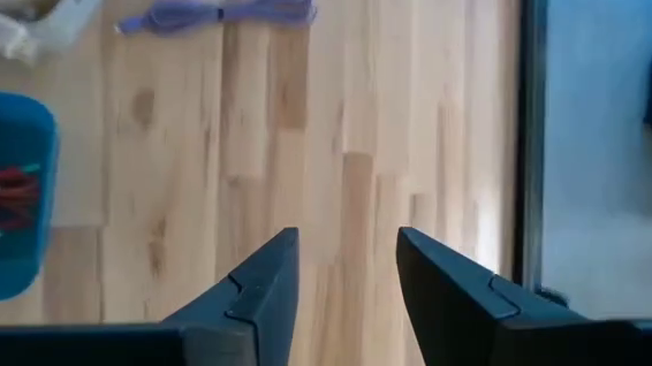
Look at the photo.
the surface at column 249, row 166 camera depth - 35.6 centimetres
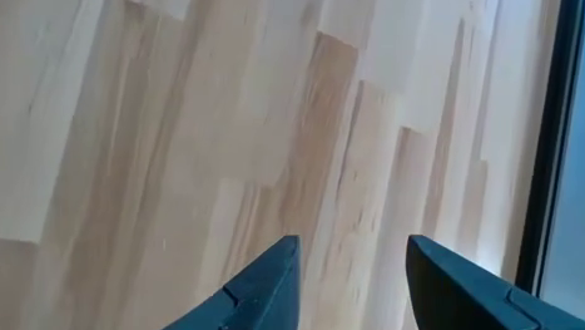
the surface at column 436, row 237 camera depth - 34.8 centimetres
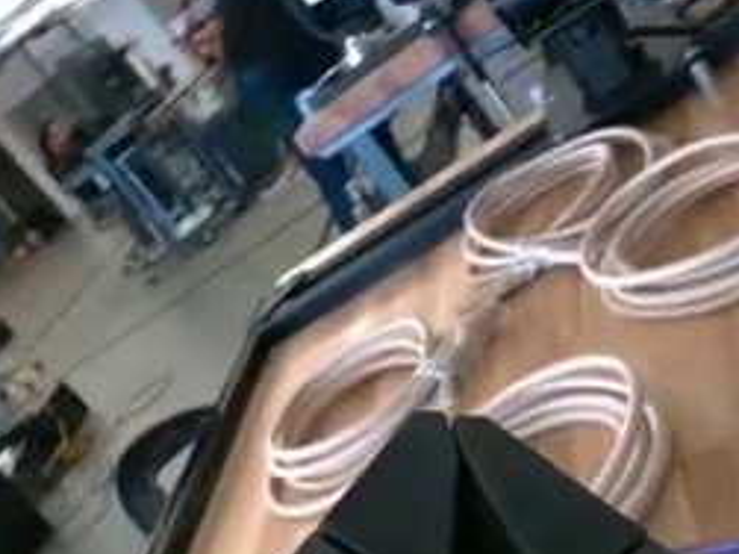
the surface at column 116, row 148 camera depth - 516.0 centimetres
